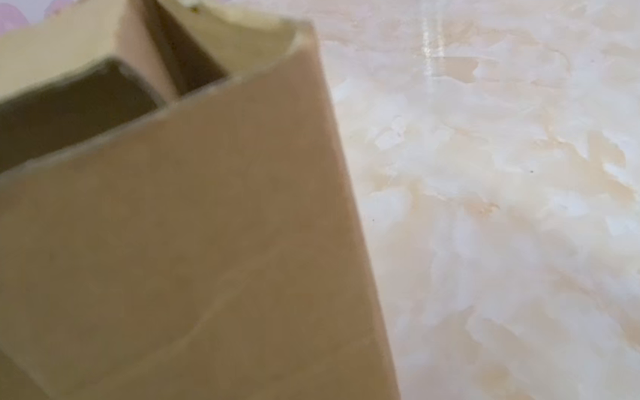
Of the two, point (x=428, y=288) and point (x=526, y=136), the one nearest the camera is point (x=428, y=288).
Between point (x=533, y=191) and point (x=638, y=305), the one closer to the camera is point (x=638, y=305).
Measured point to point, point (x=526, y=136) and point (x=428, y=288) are 11 centimetres apart.
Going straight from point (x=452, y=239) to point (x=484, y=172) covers 5 centimetres.
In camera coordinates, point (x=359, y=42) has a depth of 39 centimetres.
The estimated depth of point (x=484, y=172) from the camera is 26 centimetres.
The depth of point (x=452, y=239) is 24 centimetres.
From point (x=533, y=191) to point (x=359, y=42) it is 20 centimetres.
